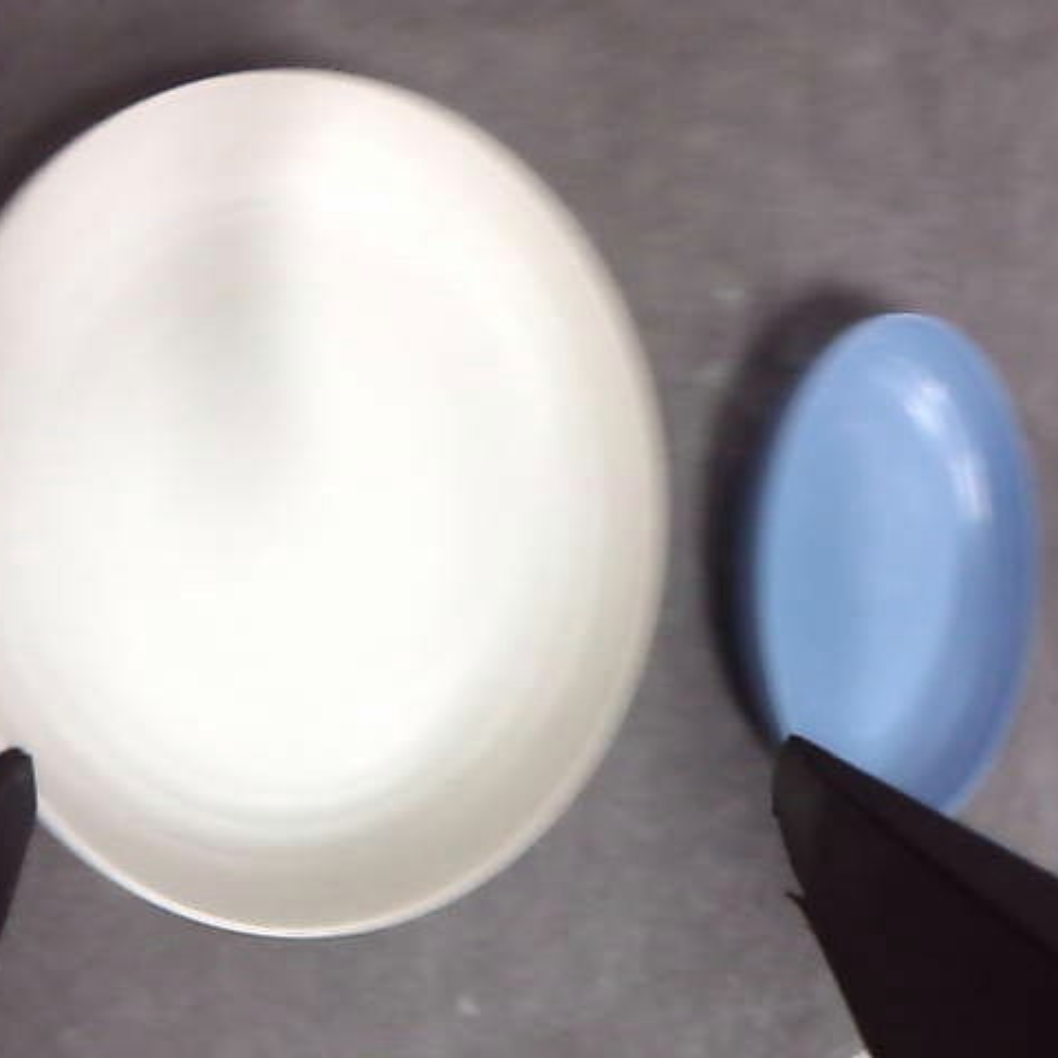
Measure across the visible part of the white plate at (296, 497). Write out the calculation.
Physical span ≈ 19.6 cm
Edges: (290, 71), (290, 935)
Span in the image = 935 − 71 = 864 px
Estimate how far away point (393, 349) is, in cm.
27.3
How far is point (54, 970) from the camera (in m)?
0.223
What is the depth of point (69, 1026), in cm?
22.6
